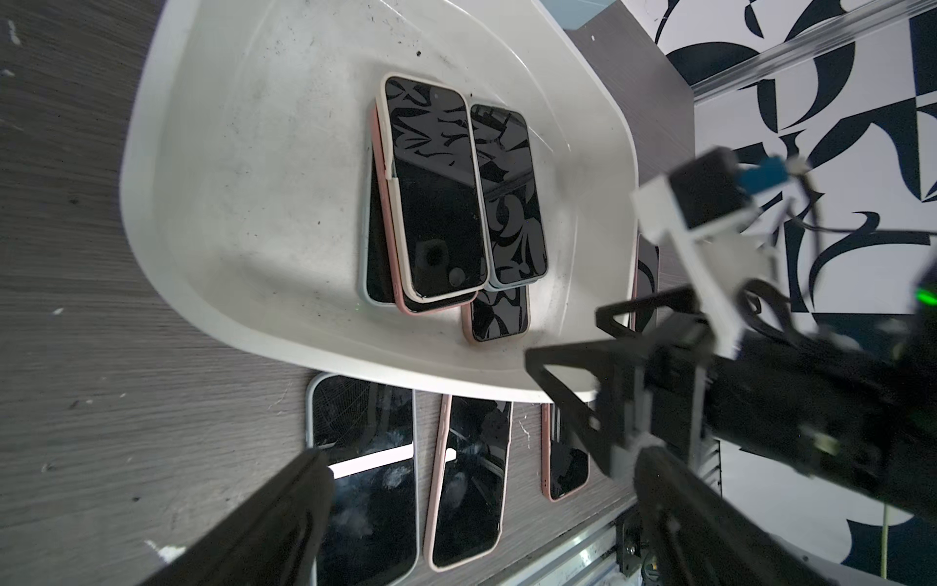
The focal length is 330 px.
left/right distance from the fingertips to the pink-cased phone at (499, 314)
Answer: Looks like 2.4 cm to the right.
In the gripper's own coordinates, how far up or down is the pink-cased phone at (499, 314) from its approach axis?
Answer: The TCP, moving up or down in gripper coordinates to center on the pink-cased phone at (499, 314), needs to go 7.1 cm down.
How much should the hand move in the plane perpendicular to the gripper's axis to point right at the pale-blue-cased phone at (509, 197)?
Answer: Just 3.2 cm to the right and 2.2 cm up.
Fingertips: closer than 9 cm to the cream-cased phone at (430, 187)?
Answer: Nope
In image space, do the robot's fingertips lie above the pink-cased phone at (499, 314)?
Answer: Nope.
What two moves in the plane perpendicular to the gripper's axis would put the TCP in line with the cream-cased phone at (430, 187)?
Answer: The in-plane displacement from the gripper axis to the cream-cased phone at (430, 187) amounts to 3.1 cm to the left and 4.0 cm up.
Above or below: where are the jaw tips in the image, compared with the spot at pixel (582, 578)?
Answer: In the image, the jaw tips are above the spot at pixel (582, 578).
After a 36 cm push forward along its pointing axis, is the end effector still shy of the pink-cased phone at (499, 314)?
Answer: Nope
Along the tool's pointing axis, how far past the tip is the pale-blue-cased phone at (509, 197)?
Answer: Estimated 22.6 cm.
